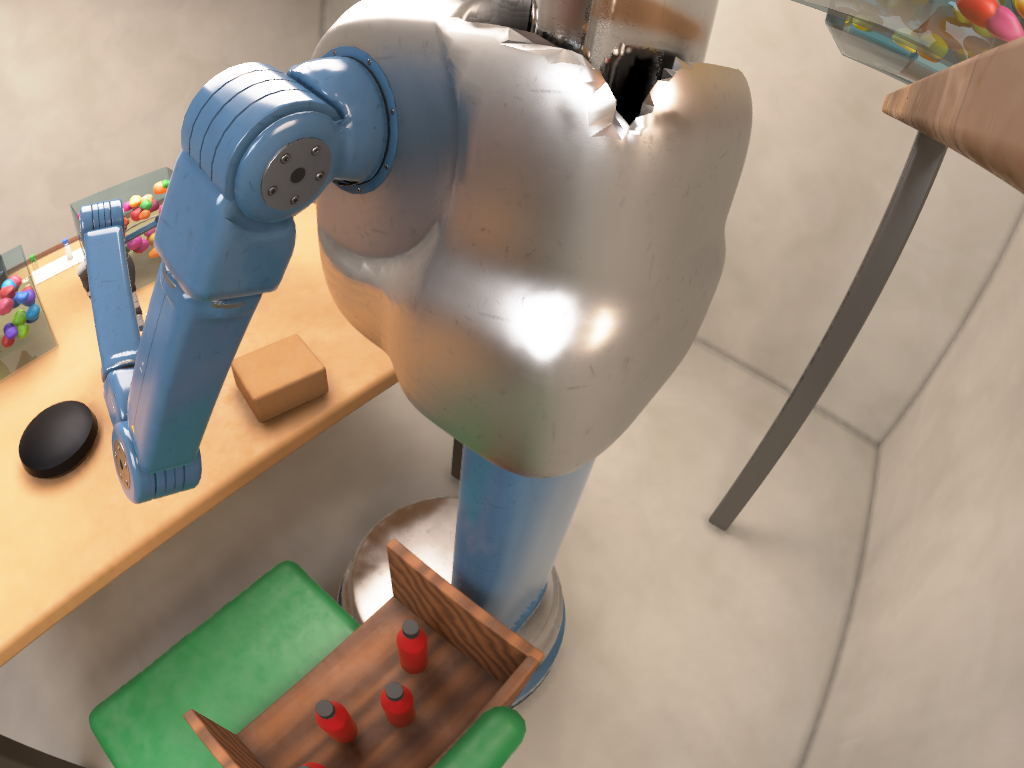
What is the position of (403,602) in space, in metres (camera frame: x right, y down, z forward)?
(-0.200, 0.403, 0.889)

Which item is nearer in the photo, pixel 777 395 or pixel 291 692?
pixel 291 692

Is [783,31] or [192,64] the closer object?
[783,31]

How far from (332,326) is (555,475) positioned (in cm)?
86.2

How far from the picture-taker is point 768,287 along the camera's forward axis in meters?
2.260

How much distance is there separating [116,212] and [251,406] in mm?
444

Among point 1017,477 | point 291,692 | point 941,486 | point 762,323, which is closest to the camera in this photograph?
point 291,692

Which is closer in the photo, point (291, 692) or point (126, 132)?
point (291, 692)

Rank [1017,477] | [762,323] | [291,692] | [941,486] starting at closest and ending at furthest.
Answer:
[291,692] < [1017,477] < [941,486] < [762,323]

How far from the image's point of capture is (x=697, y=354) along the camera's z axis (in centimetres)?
255.6

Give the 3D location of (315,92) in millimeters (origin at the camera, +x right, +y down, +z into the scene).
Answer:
(-166, -246, 371)

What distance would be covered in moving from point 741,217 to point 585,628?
1884mm

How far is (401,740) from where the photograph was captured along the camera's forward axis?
2.328ft

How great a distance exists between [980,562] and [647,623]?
997mm

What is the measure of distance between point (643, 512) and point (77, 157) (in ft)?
11.941

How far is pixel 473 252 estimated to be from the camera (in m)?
0.397

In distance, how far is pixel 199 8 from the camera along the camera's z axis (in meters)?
2.278

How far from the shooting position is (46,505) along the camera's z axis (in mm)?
676

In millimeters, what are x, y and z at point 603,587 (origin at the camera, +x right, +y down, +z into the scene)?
(288, 640, 1536)

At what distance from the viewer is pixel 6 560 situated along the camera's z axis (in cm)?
57.2

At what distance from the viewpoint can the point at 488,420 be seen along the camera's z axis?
17.42 inches

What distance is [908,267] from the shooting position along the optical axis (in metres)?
1.769

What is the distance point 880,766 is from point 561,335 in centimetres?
129.2
